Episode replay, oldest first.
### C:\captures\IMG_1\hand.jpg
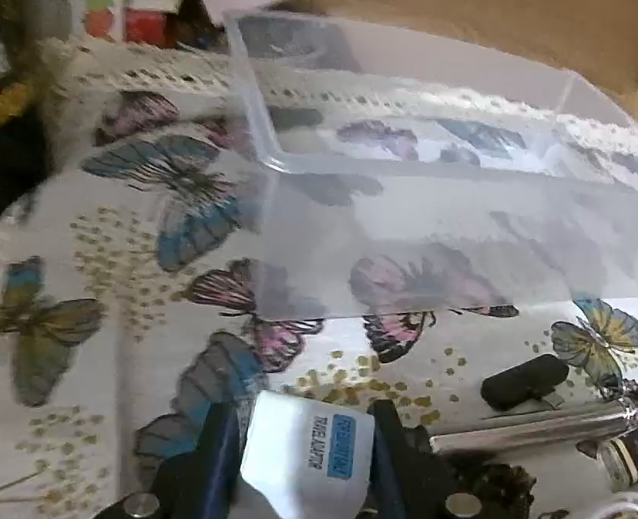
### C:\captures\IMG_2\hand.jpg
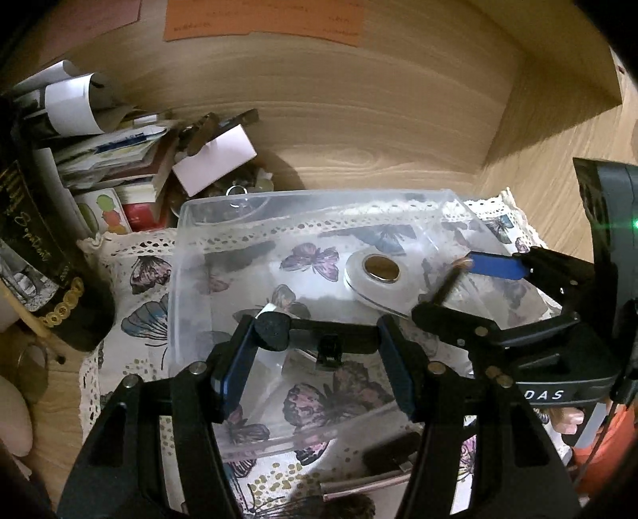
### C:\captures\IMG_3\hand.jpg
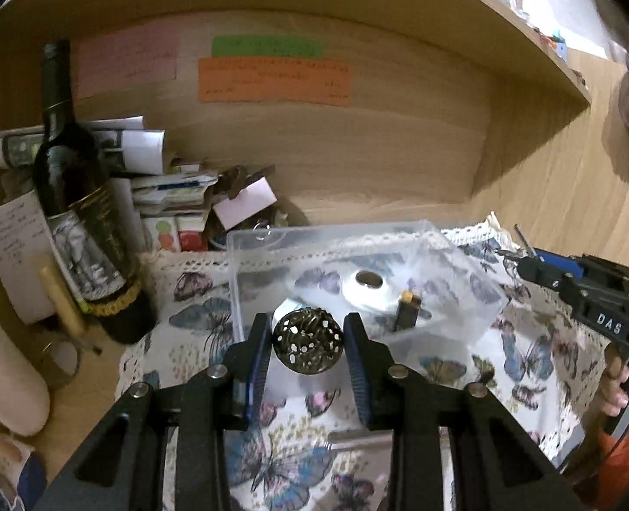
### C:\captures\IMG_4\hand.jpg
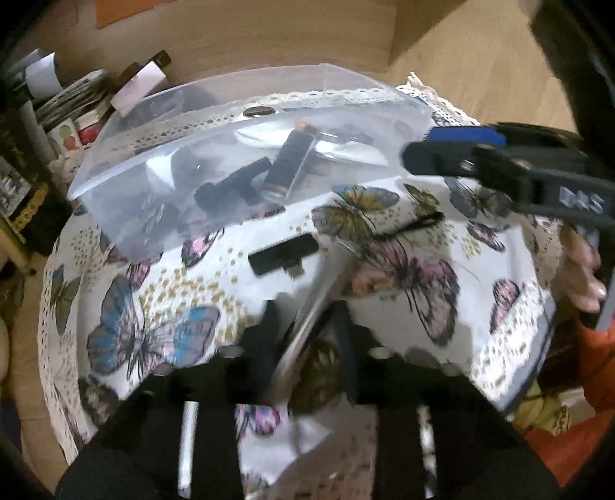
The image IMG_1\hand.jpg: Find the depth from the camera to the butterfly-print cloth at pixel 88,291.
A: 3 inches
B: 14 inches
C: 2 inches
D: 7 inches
D

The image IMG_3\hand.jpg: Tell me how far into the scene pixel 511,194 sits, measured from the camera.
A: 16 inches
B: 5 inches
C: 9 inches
A

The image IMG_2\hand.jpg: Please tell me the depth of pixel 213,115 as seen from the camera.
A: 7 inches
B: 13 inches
A

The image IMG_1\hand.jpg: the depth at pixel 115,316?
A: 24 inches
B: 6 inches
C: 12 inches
B

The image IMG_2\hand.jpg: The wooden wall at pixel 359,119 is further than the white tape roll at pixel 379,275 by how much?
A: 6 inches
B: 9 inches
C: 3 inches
C

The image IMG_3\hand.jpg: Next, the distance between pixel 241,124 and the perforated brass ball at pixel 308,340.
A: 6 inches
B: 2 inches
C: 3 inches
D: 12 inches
D

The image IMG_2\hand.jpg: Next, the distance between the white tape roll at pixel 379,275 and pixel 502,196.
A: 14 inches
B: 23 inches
A

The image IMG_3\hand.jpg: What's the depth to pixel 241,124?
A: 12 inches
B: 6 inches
A

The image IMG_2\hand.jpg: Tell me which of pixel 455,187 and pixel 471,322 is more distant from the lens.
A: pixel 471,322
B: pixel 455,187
B

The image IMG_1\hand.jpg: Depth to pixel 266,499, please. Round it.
4 inches

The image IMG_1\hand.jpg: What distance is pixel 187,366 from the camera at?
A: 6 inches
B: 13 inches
A

